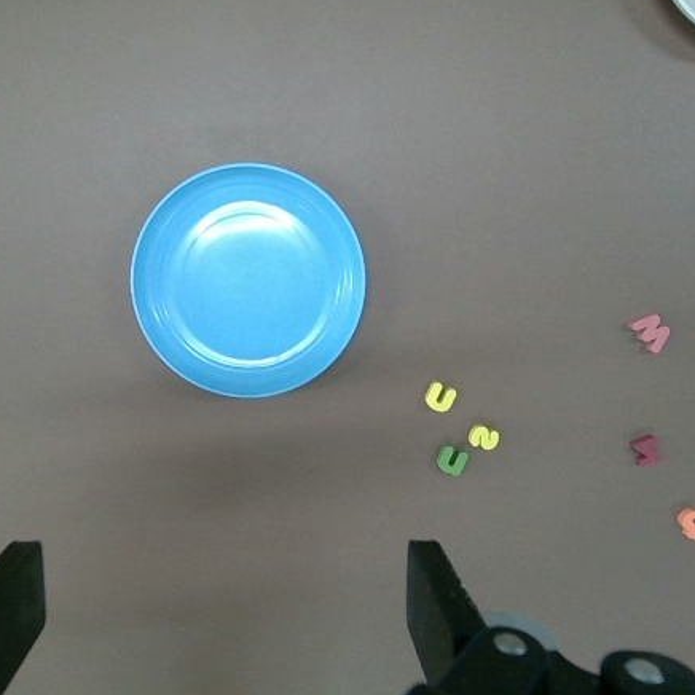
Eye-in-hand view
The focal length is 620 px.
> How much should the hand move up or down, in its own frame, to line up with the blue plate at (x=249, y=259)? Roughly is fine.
It's 3 inches up in the gripper's frame.
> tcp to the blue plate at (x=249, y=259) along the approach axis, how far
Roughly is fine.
I'd say 15 inches.
